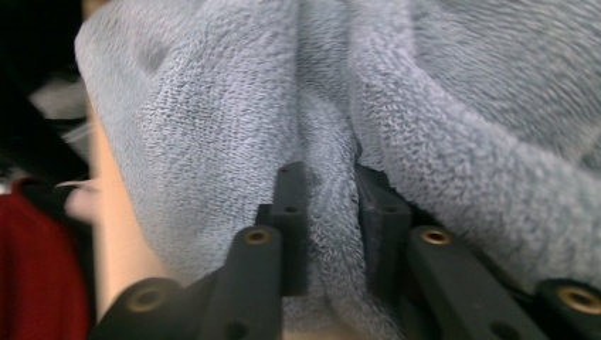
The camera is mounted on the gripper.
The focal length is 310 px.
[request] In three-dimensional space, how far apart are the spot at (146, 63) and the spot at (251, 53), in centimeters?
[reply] 6.4 cm
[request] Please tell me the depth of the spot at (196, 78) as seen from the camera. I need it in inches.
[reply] 3.8 in
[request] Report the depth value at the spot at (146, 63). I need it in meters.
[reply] 0.133 m
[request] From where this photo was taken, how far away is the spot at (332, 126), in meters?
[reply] 0.100 m
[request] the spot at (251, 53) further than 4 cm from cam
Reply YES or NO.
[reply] YES
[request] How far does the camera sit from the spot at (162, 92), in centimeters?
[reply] 10.1 cm
